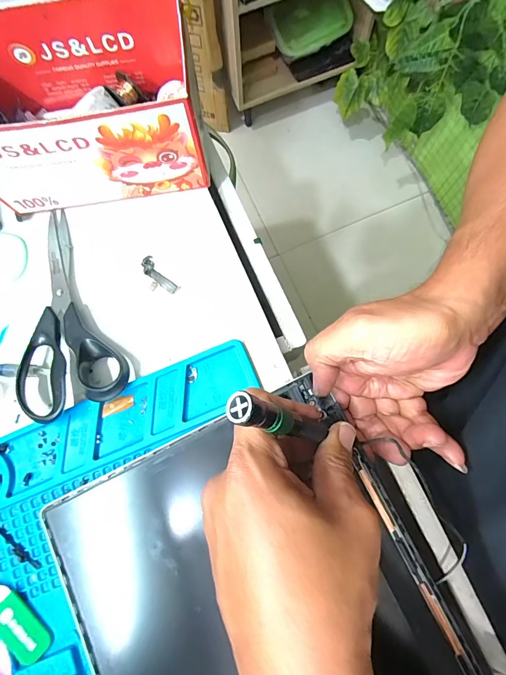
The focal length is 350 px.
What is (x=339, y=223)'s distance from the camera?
1092 mm

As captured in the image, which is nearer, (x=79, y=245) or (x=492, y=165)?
(x=492, y=165)

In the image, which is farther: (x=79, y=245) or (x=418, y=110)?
(x=418, y=110)

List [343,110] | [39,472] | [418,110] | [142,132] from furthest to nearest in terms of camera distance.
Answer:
[343,110]
[418,110]
[39,472]
[142,132]

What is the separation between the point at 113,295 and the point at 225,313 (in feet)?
0.313

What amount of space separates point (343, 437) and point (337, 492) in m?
0.041

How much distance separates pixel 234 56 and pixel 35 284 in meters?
1.010

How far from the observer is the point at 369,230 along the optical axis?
1.081m

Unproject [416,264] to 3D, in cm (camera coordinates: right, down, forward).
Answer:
(47.5, -21.4, 103.1)

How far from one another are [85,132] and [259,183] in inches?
38.06

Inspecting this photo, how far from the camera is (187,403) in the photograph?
0.894 feet

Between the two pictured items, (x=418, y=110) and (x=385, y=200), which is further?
(x=385, y=200)

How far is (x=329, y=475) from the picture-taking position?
0.638 ft

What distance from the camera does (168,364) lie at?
28.3 cm

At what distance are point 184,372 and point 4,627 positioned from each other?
0.209m

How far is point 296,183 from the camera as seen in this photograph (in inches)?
44.53

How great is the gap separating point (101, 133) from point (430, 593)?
1.234 feet

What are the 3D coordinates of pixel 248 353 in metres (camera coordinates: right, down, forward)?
(-0.004, 0.013, 0.282)

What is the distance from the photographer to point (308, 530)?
0.152 m

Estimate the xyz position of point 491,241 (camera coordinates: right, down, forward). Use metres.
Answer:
(0.147, -0.059, 0.218)

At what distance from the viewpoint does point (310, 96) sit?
116.3 cm

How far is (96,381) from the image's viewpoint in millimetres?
281

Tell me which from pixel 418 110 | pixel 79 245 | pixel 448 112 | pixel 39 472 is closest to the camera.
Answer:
pixel 39 472
